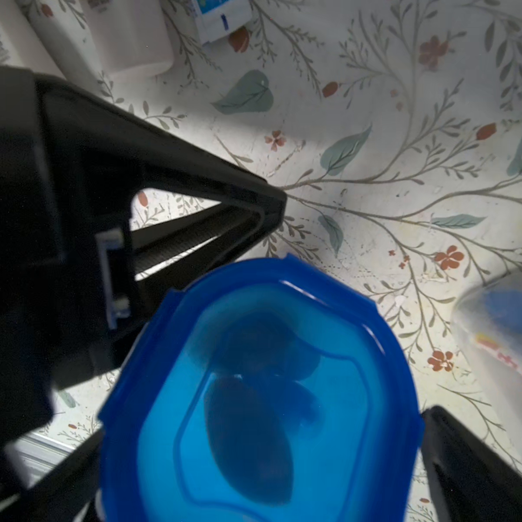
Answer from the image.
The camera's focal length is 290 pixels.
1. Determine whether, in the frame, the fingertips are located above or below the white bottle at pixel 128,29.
Below.
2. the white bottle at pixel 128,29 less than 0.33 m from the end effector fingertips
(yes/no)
Yes.
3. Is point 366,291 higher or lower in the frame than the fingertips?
Higher.
